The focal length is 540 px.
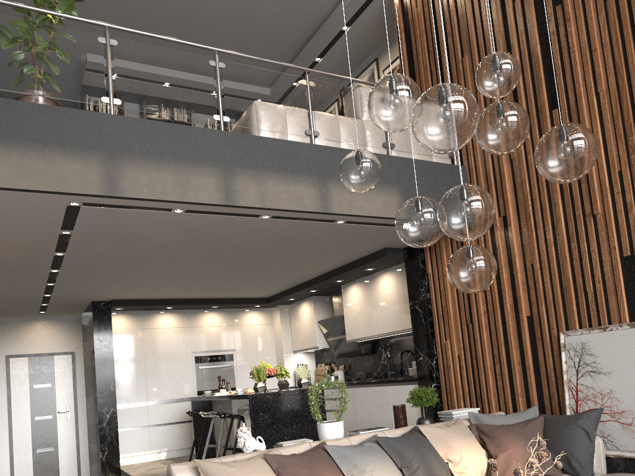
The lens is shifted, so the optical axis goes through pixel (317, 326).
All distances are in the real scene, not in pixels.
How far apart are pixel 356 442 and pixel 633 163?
2.92 metres

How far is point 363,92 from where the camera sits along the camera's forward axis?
508 cm

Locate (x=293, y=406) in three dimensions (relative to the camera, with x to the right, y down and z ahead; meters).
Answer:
(-0.26, 0.89, 5.98)

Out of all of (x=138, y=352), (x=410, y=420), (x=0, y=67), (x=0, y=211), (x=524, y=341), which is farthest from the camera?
(x=138, y=352)

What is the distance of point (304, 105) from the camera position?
474 centimetres

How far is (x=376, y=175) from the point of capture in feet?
7.77

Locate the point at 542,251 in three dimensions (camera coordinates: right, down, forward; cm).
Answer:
(197, -66, 476)

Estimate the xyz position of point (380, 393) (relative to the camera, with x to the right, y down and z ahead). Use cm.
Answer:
(79, 84, 678)

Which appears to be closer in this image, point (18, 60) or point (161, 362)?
point (18, 60)

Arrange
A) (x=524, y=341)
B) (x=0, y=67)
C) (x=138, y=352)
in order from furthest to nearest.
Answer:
(x=138, y=352), (x=524, y=341), (x=0, y=67)

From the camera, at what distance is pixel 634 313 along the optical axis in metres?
4.10

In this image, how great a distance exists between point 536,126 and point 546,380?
224cm

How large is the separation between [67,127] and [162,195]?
0.74 m

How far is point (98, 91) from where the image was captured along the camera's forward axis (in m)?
3.89

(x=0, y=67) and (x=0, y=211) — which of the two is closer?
(x=0, y=67)

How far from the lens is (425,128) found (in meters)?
1.87

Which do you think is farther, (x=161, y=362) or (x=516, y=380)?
(x=161, y=362)

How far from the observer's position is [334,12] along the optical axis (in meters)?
6.88

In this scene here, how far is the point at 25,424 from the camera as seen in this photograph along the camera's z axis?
8371 millimetres

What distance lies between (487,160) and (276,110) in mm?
2106

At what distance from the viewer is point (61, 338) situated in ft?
28.8

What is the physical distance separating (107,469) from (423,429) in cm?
528

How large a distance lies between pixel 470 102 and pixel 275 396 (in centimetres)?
444
